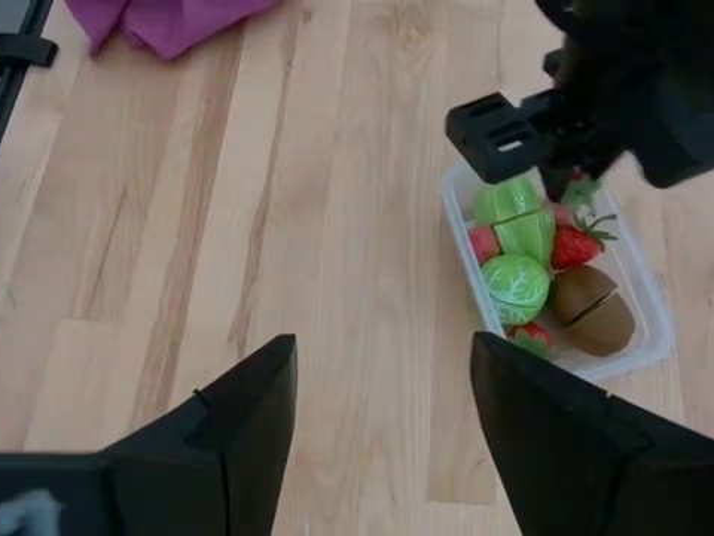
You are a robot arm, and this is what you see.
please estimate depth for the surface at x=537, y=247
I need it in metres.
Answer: 0.353
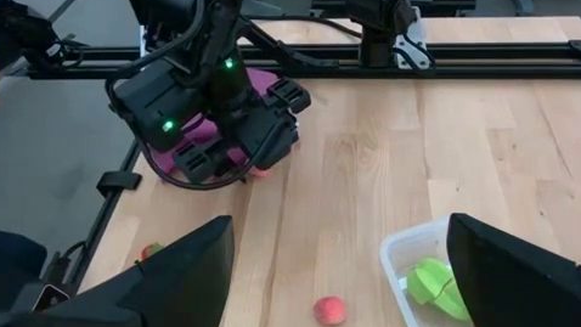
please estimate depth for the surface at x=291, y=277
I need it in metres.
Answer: 0.451
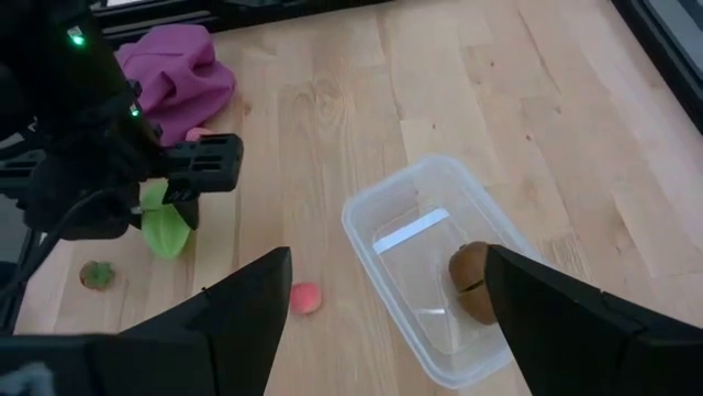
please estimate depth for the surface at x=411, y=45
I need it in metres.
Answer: 0.461
